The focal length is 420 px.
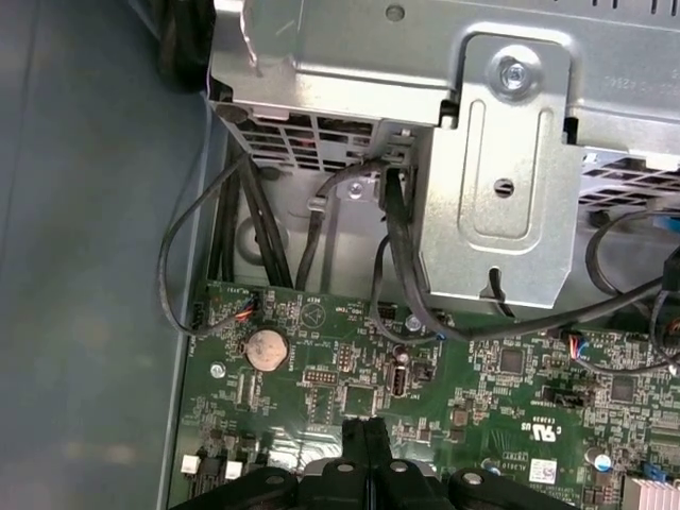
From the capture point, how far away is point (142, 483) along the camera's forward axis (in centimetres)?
18.2

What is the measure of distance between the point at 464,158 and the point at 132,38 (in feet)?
0.364

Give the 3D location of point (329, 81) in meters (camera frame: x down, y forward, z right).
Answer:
(-0.057, 0.134, -0.003)

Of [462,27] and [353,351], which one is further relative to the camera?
[353,351]

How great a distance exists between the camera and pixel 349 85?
0.134 m

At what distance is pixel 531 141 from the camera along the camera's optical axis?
13.2cm

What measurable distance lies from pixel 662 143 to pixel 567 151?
0.033 m

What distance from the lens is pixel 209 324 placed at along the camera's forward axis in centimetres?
21.1

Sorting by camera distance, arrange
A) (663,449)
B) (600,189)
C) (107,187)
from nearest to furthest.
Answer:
(107,187), (600,189), (663,449)

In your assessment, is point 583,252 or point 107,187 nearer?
point 107,187

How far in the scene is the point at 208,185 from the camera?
20.7 cm

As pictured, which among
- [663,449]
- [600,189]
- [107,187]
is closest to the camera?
[107,187]

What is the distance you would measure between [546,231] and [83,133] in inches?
5.42

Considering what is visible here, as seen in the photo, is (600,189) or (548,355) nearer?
(600,189)

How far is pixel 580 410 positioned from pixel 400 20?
0.200 metres

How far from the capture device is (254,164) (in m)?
0.218

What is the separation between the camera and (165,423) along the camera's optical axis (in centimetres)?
20.0

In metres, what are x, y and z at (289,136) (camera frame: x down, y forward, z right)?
(-0.048, 0.166, -0.019)

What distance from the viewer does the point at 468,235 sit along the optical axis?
13.1 cm

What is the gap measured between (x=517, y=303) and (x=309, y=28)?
108 mm

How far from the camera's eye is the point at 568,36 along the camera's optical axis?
5.22 inches

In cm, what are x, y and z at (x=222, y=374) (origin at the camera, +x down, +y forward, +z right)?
(5.7, 21.0, -5.7)
